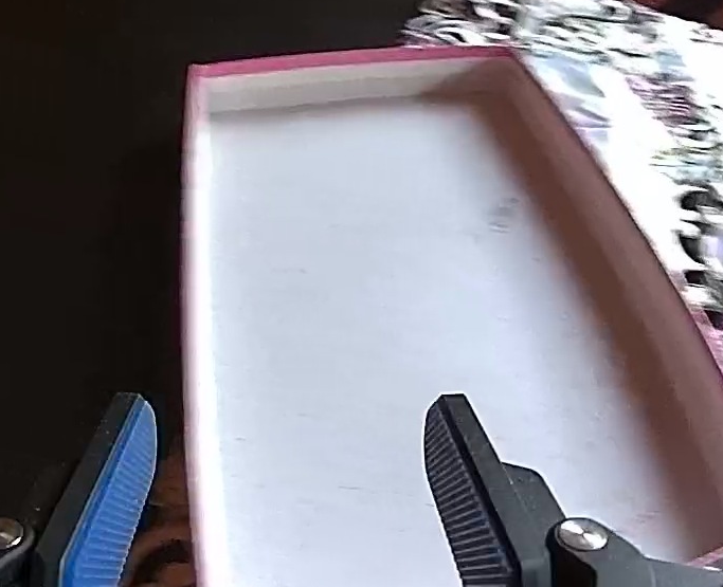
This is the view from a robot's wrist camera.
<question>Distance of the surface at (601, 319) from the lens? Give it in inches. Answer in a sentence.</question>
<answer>The estimated depth of the surface at (601, 319) from the camera is 10.5 inches.</answer>
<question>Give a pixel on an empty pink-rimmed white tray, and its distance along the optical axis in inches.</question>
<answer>(626, 233), 10.8 inches</answer>
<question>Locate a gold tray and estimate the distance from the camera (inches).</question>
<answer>I don't see a gold tray.</answer>
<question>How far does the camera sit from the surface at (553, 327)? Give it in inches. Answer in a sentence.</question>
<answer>From where the picture was taken, the surface at (553, 327) is about 10.4 inches away.</answer>
